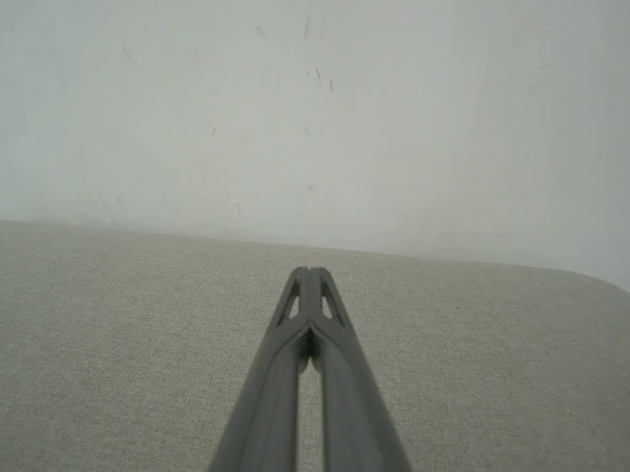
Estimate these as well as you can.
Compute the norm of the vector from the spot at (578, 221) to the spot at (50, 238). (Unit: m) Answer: 0.759
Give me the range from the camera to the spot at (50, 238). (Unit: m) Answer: 0.423
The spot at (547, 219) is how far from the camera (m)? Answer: 0.491
